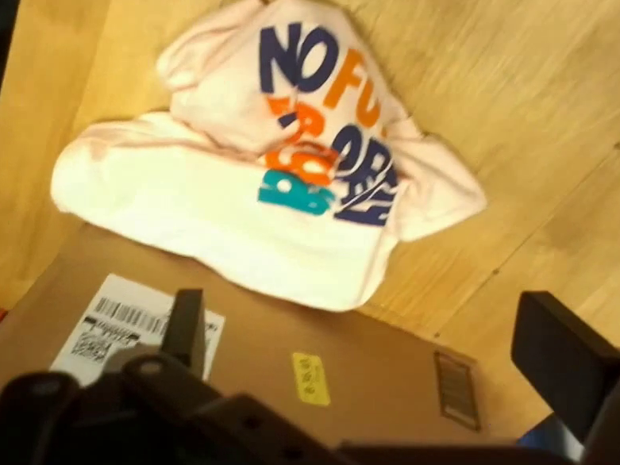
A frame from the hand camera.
The camera depth at the point at [205, 405] is 9.7 cm.
The estimated depth of the point at [385, 413] from the camera is 49.3 cm.
From the camera's viewpoint, the farther of the point at [552, 197] and the point at [141, 382] is the point at [552, 197].
The distance from the camera to the point at [222, 140] is 45.2 cm.
Between the point at [222, 140] and the point at [385, 413], the distance is 26.1 cm.
Ranking the point at [72, 397] and the point at [618, 289] by depth, the farther comes out as the point at [618, 289].
